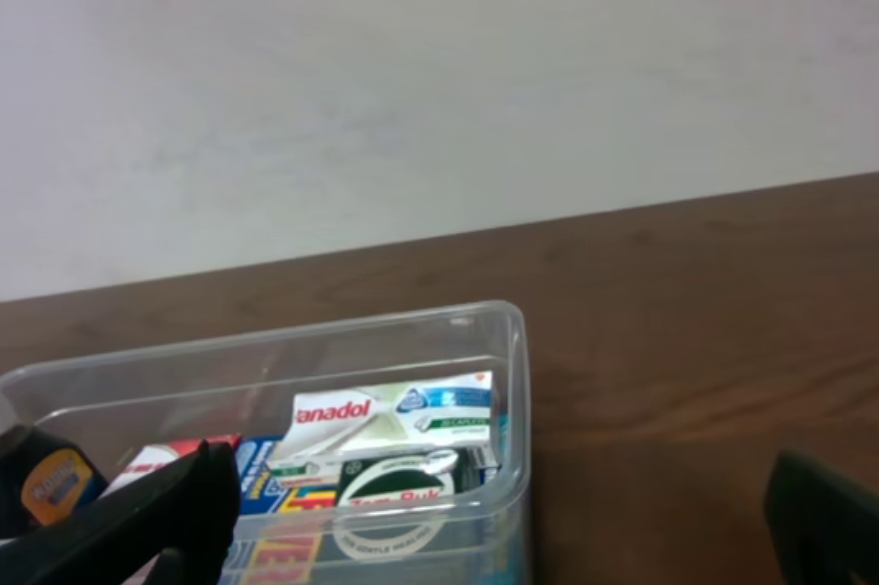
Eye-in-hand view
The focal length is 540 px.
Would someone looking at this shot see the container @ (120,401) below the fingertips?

no

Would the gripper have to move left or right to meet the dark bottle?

left

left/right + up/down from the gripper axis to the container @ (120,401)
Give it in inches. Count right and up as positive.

-9.4, -5.0

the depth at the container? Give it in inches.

13.0

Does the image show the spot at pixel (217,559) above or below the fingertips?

below

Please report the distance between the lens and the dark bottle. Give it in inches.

12.2

